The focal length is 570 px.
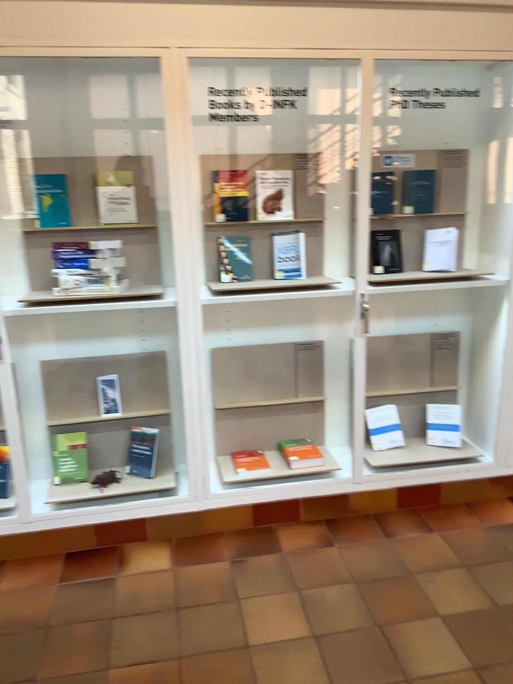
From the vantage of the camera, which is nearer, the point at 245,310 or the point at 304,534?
the point at 304,534

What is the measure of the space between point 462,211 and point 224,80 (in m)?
1.39

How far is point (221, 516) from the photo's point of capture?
2.77m

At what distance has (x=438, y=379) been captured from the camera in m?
3.19

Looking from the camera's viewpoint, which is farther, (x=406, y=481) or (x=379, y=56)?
(x=406, y=481)

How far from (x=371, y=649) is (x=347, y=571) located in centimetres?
43

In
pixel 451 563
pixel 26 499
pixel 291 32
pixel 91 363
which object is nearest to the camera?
pixel 291 32

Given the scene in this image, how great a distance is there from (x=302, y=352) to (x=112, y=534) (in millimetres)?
1299

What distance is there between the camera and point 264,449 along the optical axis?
3.07 metres

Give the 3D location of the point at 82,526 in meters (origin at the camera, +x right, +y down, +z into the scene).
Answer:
(-0.80, 0.89, 2.64)

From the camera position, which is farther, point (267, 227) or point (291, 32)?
point (267, 227)

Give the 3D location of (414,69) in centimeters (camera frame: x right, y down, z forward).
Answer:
(78, -130, 280)

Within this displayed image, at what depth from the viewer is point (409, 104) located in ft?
9.27

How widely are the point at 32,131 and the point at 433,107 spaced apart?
1930mm

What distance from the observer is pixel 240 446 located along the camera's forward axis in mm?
3066

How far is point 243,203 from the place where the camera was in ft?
9.00

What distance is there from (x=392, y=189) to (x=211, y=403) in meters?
1.43

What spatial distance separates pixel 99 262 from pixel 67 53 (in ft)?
2.70

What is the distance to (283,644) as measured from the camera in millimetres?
2059

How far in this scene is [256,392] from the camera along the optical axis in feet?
9.94

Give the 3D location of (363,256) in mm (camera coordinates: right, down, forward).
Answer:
(500, -361, 2633)

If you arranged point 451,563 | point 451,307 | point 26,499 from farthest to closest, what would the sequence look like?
1. point 451,307
2. point 26,499
3. point 451,563

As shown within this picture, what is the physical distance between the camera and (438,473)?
2.95m
